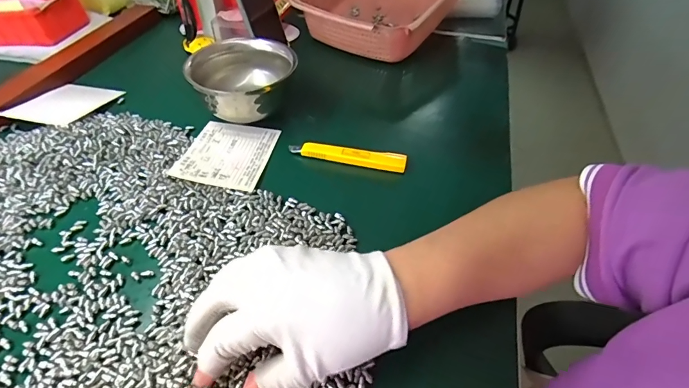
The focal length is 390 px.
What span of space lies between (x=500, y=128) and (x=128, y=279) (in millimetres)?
413

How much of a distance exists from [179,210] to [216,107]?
5.06 inches

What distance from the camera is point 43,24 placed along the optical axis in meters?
0.528

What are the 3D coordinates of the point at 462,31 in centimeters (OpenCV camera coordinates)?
(19.8, -27.3, 65.8)

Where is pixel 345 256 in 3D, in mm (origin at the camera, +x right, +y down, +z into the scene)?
(0, 42, 257)

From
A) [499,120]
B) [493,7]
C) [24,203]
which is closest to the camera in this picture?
[24,203]

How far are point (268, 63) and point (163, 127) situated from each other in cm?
14.9

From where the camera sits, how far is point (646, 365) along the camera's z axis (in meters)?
0.217

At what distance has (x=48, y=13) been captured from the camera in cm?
52.8

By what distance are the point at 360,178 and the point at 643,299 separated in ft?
0.829

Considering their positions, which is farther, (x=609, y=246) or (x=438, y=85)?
(x=438, y=85)

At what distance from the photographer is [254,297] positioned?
22.7cm

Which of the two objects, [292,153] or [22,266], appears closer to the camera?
[22,266]

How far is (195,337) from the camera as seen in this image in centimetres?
24.3

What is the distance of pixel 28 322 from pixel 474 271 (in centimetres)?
33.1

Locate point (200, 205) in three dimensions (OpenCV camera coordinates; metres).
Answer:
(-0.137, 0.011, 0.361)

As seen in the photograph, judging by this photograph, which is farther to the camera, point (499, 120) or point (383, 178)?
point (499, 120)

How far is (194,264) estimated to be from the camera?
31.9 cm

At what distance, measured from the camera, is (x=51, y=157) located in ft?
1.264

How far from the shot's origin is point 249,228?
350 mm

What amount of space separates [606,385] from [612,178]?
146 mm

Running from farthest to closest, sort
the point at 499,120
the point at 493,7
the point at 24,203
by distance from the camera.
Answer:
the point at 493,7, the point at 499,120, the point at 24,203

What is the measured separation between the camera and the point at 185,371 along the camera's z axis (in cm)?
25.1
